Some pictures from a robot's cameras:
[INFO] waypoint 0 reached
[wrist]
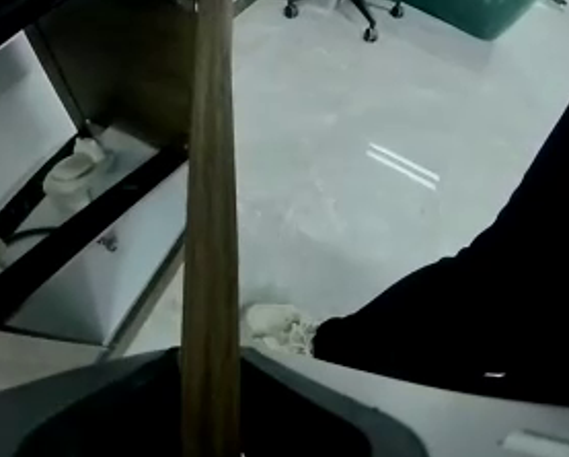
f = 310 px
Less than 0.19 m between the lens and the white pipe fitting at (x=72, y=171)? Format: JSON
{"value": false}
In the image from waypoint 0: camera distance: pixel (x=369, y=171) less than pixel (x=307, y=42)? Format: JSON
{"value": true}
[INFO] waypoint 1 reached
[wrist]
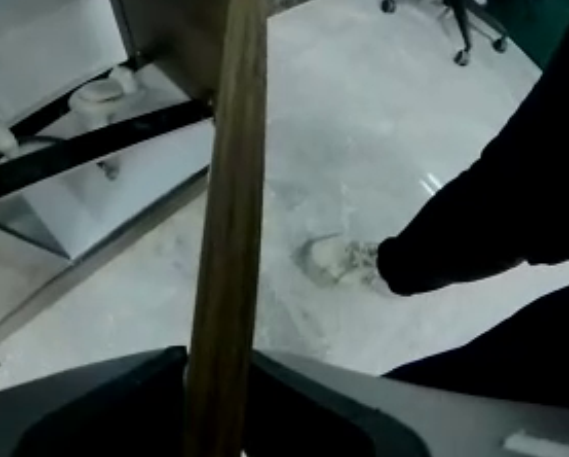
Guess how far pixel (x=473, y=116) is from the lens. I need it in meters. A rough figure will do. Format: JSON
{"value_m": 0.97}
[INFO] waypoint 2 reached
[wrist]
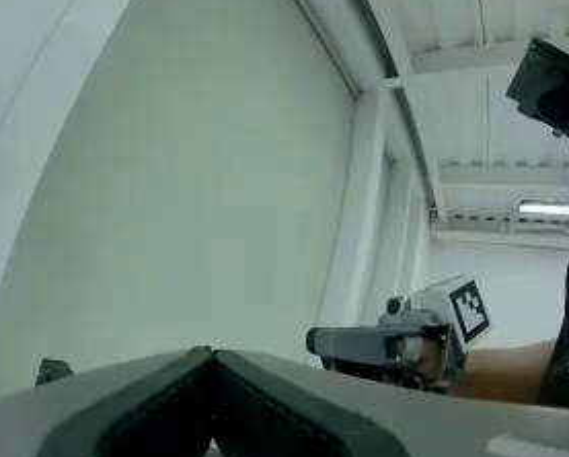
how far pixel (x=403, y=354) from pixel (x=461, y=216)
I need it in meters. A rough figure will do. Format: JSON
{"value_m": 4.72}
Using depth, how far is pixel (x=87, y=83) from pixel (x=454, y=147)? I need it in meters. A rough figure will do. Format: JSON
{"value_m": 3.13}
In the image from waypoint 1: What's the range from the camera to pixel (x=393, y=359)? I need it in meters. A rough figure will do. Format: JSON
{"value_m": 0.68}
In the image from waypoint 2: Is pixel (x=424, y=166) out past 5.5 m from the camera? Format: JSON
{"value": false}
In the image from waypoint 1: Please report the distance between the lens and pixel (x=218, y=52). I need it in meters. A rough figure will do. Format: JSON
{"value_m": 0.38}
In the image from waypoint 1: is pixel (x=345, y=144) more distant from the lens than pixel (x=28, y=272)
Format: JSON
{"value": true}
